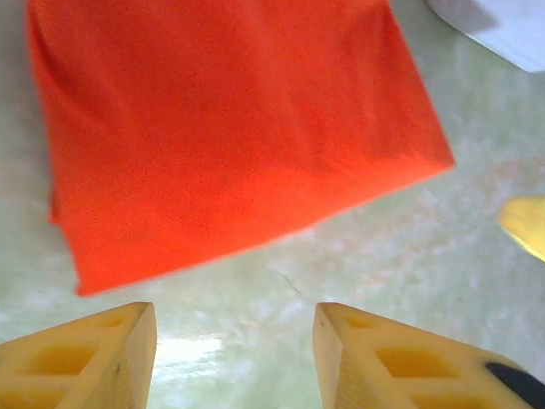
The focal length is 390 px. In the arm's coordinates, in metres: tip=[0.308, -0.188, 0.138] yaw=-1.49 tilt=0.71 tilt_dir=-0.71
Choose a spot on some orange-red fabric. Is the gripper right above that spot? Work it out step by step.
Orange-red fabric: at (235, 97)
Going straight down, the gripper lands at: (128, 236)
Gap right in the picture ≈ 0.046 m
Gap up in the picture ≈ 0.062 m
Picture right, in the arm's axes = (cos(yaw), sin(yaw)) = (cos(-1.49), sin(-1.49)) = (0.081, -0.997)
Picture up, in the arm's axes = (-sin(yaw), cos(yaw)) = (0.997, 0.081)
Move = gap right × picture right + gap up × picture up = 0.046 × (0.081, -0.997) + 0.062 × (0.997, 0.081) = (0.066, -0.041) m
New position = tip + move = (0.308, -0.188) + (0.066, -0.041) = (0.374, -0.229) m
Length of the move = √(0.066² + (-0.041)²) = 0.078 m
Lined up (within 0.02 m)? 0.078 ≥ 0.02, so no
